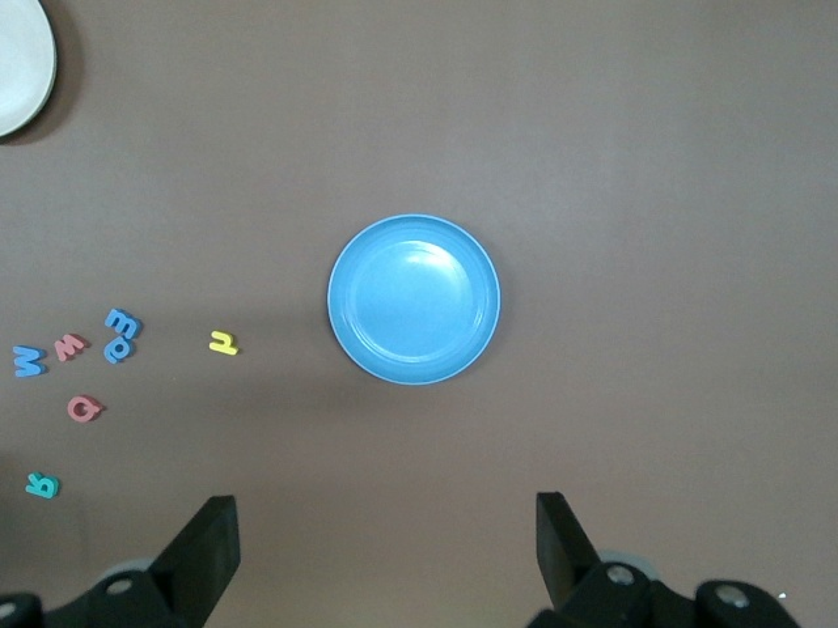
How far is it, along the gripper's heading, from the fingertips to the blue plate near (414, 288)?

About 44.4 cm

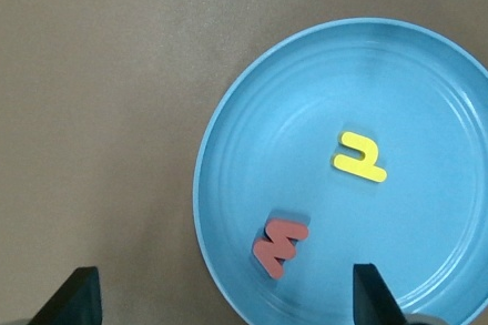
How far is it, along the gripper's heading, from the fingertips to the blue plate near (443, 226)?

About 9.8 cm

